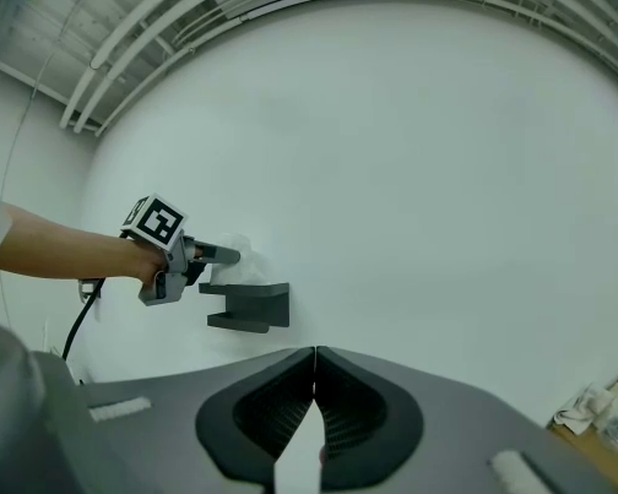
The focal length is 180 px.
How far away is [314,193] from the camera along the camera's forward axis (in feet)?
1.437

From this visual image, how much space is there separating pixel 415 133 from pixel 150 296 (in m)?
0.647

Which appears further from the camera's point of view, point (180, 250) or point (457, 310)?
point (457, 310)

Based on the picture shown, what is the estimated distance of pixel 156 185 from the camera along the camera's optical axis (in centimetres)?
64.5

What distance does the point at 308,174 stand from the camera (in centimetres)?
44.9

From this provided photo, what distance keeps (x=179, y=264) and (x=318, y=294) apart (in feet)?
0.915

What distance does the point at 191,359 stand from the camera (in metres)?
0.481

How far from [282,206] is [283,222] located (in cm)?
4.2

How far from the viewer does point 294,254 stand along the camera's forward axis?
431mm

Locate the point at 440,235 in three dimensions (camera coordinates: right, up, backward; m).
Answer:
(0.282, 0.027, -0.344)

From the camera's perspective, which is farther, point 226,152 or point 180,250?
point 226,152

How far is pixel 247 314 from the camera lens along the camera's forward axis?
44.9 cm

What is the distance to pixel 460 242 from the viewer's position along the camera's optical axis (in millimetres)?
329

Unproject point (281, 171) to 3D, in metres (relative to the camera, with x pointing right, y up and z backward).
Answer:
(-0.073, 0.201, -0.472)

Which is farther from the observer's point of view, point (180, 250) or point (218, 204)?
point (218, 204)

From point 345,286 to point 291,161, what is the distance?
34.6cm

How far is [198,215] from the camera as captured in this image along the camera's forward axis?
536mm

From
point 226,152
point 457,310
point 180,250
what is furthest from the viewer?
point 226,152

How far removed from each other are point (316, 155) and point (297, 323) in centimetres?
41.8

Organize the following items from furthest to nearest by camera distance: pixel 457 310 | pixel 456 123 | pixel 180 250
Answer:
pixel 456 123
pixel 457 310
pixel 180 250

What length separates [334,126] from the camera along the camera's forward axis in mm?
450

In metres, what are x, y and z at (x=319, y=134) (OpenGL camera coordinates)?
(0.026, 0.304, -0.459)

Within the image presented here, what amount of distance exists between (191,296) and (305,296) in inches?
14.39
